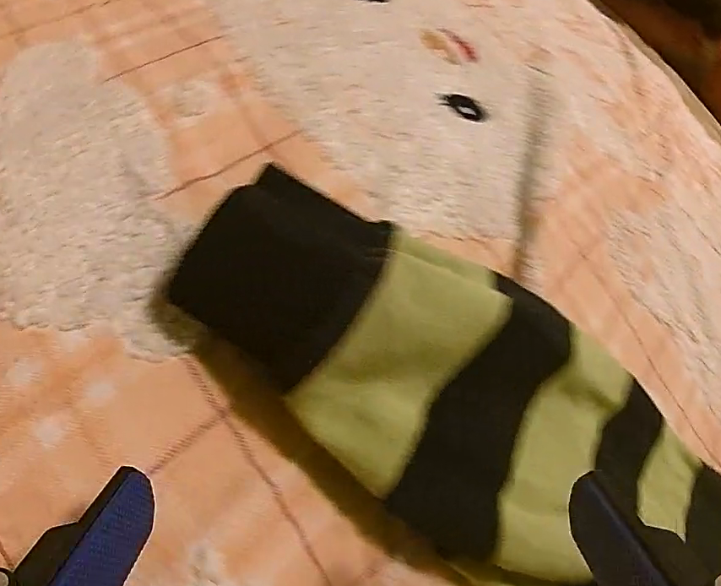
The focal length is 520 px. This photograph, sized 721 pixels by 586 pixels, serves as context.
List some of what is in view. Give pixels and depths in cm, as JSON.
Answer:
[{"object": "peach checked blanket", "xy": [46, 452], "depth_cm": 12.3}]

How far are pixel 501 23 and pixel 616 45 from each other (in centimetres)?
28.3

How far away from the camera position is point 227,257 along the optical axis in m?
0.154

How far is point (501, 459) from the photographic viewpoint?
0.563 ft

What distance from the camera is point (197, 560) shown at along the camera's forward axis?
5.07 inches

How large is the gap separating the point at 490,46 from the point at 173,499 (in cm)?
38.9

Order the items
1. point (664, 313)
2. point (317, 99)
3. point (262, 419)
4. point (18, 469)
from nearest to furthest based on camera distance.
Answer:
point (18, 469) < point (262, 419) < point (317, 99) < point (664, 313)

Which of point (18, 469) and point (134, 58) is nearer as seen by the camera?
point (18, 469)

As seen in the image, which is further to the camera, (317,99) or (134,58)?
(317,99)

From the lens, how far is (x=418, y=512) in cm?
15.2

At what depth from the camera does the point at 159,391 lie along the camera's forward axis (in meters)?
0.149

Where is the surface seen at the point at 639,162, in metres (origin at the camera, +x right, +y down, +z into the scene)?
(0.240, -0.117, 0.393)

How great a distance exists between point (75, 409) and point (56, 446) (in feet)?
0.042

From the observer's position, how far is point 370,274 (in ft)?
0.500

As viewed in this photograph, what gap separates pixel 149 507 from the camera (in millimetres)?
106

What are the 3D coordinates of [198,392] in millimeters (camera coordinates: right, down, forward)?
(-51, 31, 155)

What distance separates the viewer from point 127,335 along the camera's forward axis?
153 mm

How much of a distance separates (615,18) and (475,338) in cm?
81.7
